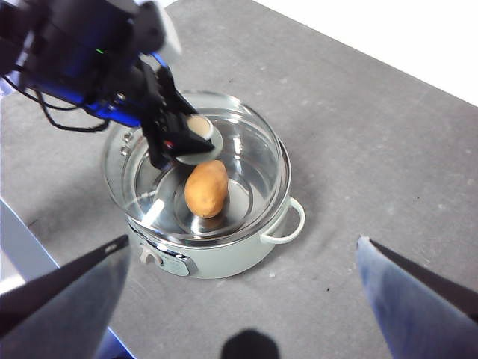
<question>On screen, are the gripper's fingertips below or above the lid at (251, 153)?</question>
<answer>below</answer>
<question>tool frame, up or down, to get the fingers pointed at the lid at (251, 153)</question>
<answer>down</answer>
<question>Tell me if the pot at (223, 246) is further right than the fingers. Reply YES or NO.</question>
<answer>NO</answer>
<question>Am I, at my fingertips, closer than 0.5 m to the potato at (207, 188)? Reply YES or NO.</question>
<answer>YES</answer>
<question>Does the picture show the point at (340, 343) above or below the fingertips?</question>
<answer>below</answer>
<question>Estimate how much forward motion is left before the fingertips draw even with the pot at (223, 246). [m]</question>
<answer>approximately 0.243 m</answer>
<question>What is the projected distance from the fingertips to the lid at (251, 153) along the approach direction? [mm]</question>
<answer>approximately 412 mm</answer>
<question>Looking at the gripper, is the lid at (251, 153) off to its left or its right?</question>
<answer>right</answer>
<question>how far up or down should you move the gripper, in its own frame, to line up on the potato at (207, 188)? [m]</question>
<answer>0.121 m down</answer>
